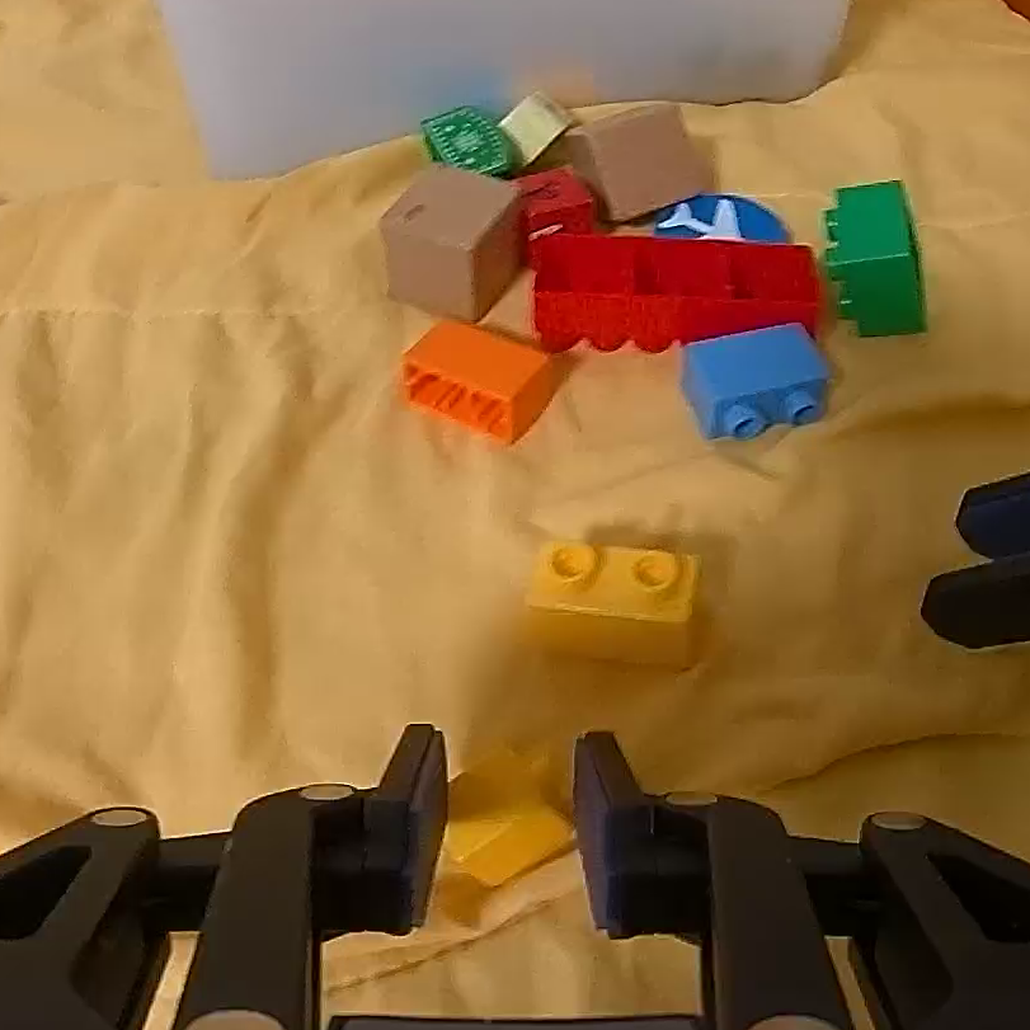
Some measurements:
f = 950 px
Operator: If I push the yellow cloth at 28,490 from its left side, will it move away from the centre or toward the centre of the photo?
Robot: Toward the centre.
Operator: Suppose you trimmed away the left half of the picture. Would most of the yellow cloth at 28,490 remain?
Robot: No.
